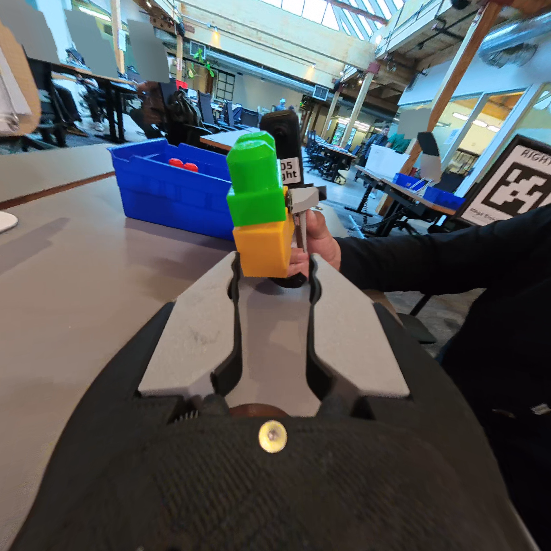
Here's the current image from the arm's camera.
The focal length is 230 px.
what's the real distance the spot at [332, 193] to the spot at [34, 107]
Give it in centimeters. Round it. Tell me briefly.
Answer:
About 506 cm, straight-line.
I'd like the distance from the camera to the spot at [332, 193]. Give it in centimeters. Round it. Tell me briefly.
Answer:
487 cm or so.
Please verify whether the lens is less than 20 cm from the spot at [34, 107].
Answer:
No.
